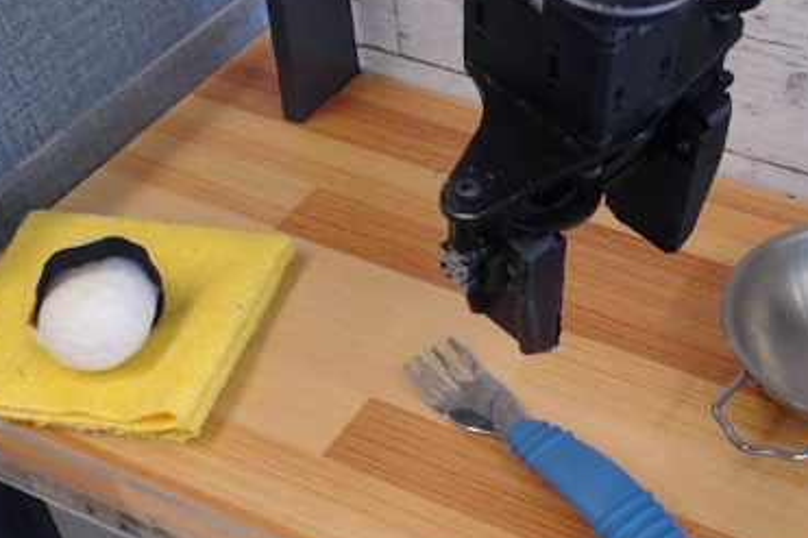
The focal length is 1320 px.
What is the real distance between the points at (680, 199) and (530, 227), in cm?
6.6
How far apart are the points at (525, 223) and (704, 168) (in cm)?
6.6
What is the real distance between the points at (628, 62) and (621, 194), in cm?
9.1
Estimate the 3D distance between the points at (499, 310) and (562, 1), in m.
0.100
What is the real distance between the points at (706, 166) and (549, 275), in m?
0.062
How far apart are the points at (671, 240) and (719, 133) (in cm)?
4.1
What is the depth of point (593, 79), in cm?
29.6
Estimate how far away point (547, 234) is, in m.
0.315
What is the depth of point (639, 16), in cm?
27.6
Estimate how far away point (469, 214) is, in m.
0.297
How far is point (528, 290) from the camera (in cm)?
32.0
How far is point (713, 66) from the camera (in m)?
0.353
